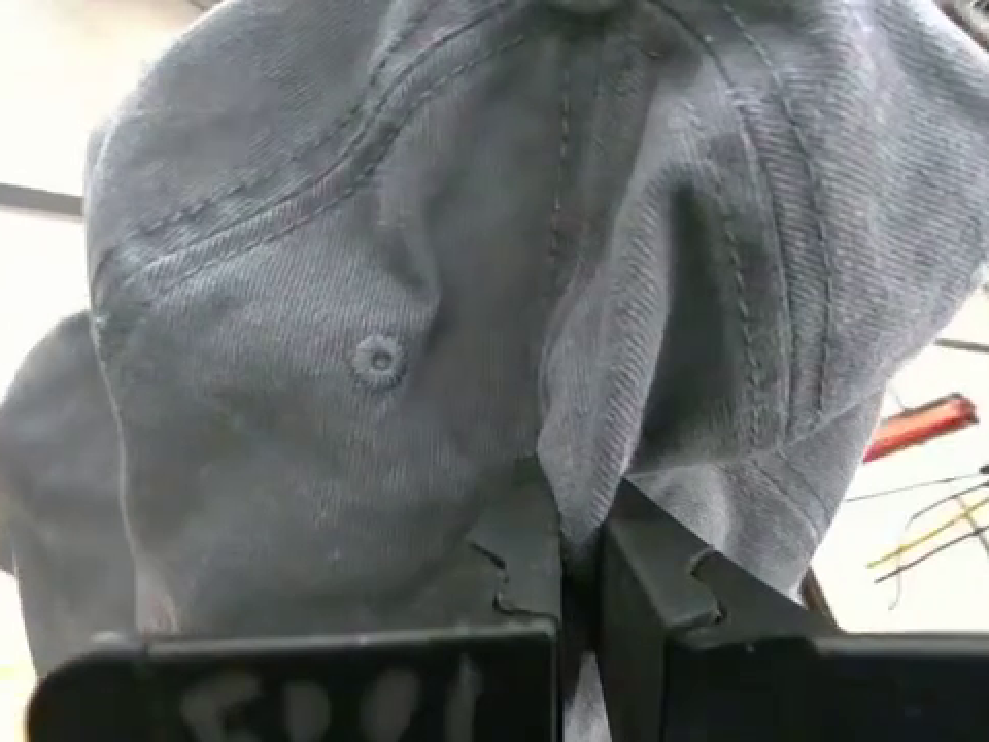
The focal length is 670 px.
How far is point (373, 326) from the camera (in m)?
0.100
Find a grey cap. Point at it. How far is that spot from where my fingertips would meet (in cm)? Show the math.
Where the fingertips would meet: pixel (576, 494), depth ≈ 11.0 cm
Grey cap: pixel (580, 233), depth ≈ 10.0 cm
Ahead = object depth - fingertip depth = 10.0 - 11.0 = -1.0 cm
Right of the fingertips ≈ 0.0 cm
Down from the fingertips ≈ -4.1 cm
Straight-line distance = √(ahead² + right² + down²) = √((-1.0)² + 0.0² + (-4.1)²) = 4.2 cm
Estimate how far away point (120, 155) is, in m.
0.102
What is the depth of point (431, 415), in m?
0.105
